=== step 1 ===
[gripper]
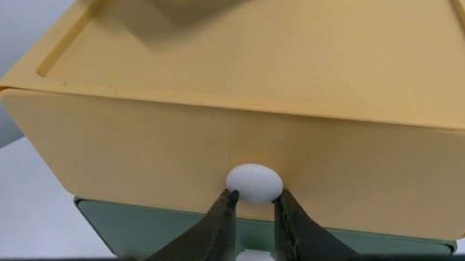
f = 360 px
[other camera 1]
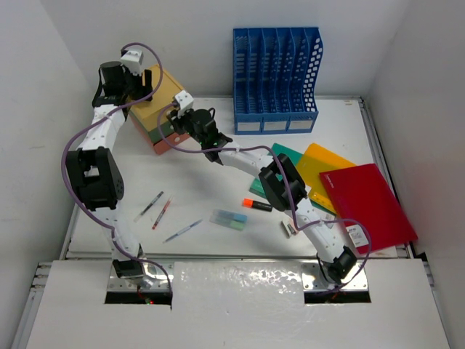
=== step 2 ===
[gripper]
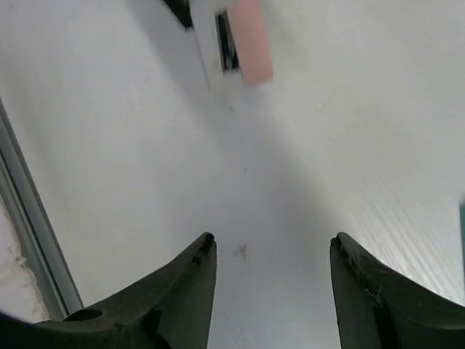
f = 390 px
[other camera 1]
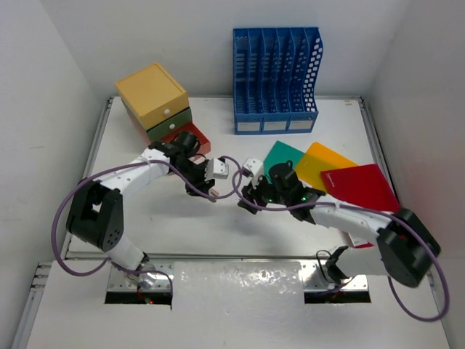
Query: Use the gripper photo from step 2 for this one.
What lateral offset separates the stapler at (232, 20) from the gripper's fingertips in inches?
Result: left 0.7 inches
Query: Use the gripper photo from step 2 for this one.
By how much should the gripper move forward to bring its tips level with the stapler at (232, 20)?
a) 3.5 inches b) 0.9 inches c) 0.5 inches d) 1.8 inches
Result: a)
